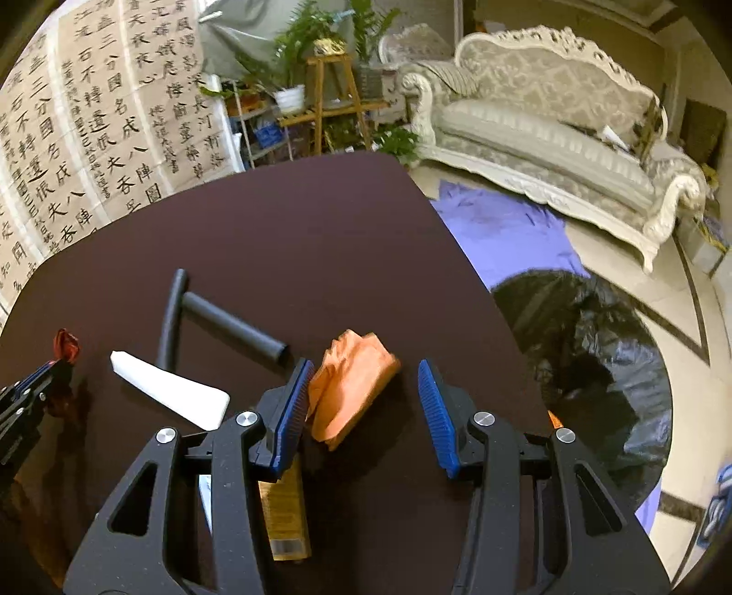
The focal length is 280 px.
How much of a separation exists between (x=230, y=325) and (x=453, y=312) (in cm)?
13.2

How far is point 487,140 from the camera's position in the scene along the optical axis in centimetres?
121.0

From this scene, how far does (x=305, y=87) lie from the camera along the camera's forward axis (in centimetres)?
105.4

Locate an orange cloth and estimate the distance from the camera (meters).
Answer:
(350, 385), 0.115 meters

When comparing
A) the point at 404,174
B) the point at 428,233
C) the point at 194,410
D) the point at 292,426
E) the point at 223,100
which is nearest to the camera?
the point at 292,426

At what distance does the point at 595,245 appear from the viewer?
1.11 metres

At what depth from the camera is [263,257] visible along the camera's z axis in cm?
20.2

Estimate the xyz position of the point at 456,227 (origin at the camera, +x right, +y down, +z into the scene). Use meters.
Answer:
(0.406, -0.313, 1.213)

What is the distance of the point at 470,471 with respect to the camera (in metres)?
0.06

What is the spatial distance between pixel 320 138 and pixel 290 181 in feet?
3.59

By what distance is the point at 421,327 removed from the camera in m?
0.15

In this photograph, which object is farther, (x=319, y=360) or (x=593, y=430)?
(x=593, y=430)

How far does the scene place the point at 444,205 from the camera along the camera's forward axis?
4.392 feet

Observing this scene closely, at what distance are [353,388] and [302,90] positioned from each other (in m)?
1.37

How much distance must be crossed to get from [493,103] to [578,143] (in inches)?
22.22

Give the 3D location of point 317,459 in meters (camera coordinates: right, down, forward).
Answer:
(-0.022, 0.073, 0.110)

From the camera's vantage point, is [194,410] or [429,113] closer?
[194,410]

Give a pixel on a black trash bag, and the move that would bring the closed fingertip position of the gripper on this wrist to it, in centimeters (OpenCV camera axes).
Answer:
(590, 366), offset (26.7, 4.8, 12.3)

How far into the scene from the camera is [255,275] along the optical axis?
189 millimetres
